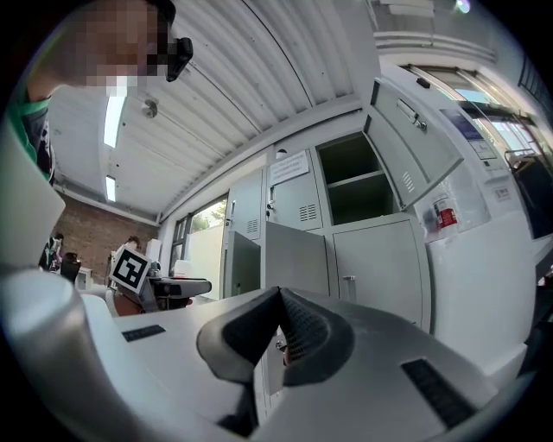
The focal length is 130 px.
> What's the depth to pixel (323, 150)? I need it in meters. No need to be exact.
0.60 m
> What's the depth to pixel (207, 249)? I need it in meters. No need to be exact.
2.24 m
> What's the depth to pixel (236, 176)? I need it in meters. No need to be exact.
1.92 m
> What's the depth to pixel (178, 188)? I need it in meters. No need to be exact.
2.49 m
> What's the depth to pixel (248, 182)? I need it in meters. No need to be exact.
0.78 m
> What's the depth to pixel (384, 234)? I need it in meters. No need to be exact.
0.35 m
